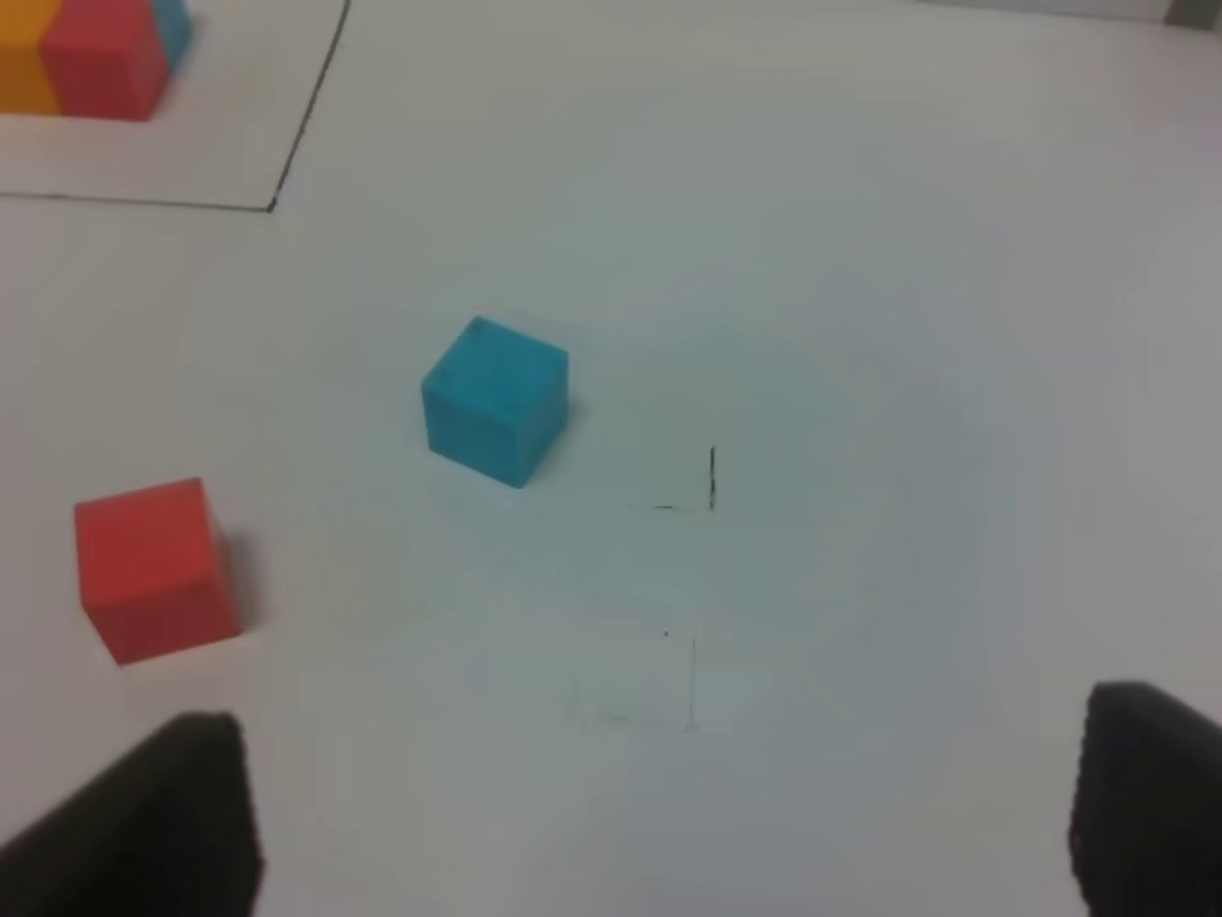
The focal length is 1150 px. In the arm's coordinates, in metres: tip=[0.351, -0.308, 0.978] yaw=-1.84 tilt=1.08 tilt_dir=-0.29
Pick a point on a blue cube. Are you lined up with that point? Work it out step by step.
Blue cube: pixel (493, 400)
Where the gripper would land if it went straight down: below the picture
Gap right in the picture ≈ -0.039 m
Gap up in the picture ≈ 0.231 m
Picture right, in the arm's axes = (cos(yaw), sin(yaw)) = (cos(-1.84), sin(-1.84)) = (-0.266, -0.964)
Picture up, in the arm's axes = (-sin(yaw), cos(yaw)) = (0.964, -0.266)
Move = gap right · picture right + gap up · picture up = -0.039 · (-0.266, -0.964) + 0.231 · (0.964, -0.266) = (0.233, -0.024) m
Target = tip + move = (0.351, -0.308) + (0.233, -0.024) = (0.584, -0.332) m
Length of the move = √(0.233² + (-0.024)²) = 0.234 m
Lined up (within 0.02 m)? 0.234 ≥ 0.02, so no
